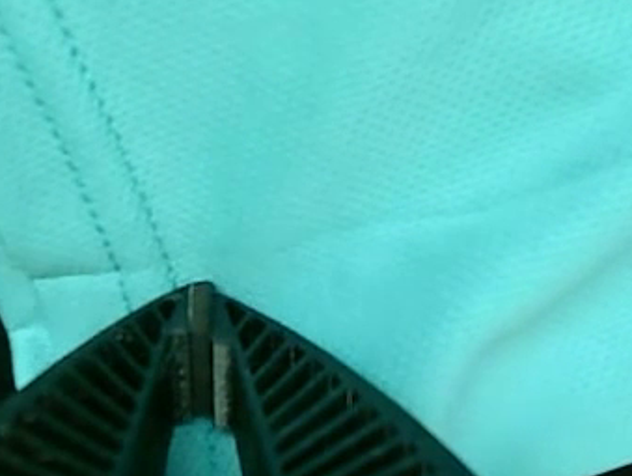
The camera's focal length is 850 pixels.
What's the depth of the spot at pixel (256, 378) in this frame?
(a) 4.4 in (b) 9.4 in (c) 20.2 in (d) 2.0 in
(a) 4.4 in
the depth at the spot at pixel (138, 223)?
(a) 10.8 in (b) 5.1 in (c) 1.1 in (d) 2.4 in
(b) 5.1 in
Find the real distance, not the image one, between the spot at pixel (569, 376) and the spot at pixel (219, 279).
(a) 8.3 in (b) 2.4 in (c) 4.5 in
(b) 2.4 in
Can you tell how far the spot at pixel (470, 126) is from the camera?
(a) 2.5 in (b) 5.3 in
(b) 5.3 in
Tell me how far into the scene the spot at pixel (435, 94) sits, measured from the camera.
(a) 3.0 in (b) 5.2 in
(b) 5.2 in
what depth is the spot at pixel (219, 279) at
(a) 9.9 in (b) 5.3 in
(b) 5.3 in
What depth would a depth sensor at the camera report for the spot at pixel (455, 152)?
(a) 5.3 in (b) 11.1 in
(a) 5.3 in
